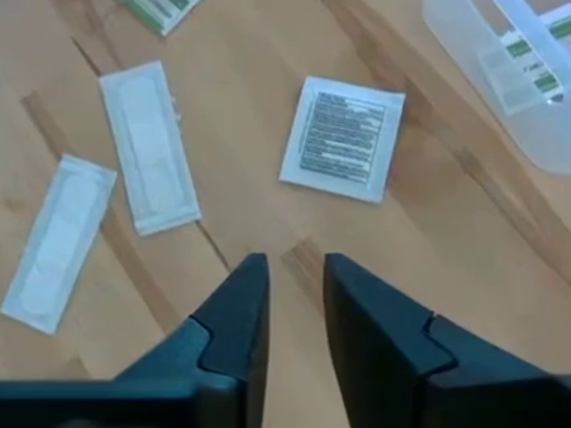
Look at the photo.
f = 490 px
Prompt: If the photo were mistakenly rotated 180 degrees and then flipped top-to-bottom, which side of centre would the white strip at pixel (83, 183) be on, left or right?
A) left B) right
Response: B

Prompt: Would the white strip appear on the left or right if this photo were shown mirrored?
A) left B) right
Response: B

